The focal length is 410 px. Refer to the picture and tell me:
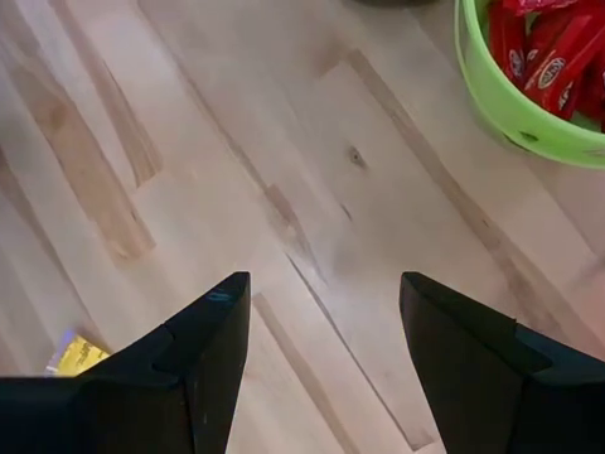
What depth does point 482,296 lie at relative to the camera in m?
0.286

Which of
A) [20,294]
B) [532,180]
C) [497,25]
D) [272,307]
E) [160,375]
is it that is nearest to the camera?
[160,375]

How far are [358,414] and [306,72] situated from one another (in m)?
0.259

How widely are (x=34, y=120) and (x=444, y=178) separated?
0.356 metres

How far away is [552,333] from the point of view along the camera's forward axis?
10.86 inches

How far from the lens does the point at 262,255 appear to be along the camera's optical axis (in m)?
0.318

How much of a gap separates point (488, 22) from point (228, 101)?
192mm

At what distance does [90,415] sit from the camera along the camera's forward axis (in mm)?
35

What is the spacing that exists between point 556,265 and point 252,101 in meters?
0.249

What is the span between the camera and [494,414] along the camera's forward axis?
6.8cm

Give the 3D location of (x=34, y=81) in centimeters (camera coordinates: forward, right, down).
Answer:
(36.6, -24.4, -13.2)

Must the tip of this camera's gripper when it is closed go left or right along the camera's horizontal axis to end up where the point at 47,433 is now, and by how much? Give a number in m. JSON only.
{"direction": "left", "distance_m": 0.031}

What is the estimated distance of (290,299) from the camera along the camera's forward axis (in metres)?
0.313

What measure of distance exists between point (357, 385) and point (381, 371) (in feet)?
0.068

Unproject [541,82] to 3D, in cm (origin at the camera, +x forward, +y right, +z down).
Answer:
(23.8, 13.9, -8.4)

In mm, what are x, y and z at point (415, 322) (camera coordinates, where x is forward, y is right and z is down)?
(97, 27, 22)

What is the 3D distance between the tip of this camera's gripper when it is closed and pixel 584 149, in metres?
0.142

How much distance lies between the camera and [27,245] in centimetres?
36.4

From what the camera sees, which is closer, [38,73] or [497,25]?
[497,25]

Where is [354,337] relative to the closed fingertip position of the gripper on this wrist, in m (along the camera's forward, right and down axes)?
(0.193, 0.029, 0.063)

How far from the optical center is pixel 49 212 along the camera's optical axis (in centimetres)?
35.9

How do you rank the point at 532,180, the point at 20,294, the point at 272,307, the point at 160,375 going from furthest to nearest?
the point at 20,294, the point at 272,307, the point at 532,180, the point at 160,375

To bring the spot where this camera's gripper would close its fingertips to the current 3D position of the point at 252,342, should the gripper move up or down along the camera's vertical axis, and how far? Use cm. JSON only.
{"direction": "down", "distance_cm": 7.1}

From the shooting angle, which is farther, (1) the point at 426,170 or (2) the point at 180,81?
(2) the point at 180,81

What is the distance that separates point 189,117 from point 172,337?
0.293 m

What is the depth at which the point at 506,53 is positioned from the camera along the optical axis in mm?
257

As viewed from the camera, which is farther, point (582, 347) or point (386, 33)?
point (386, 33)
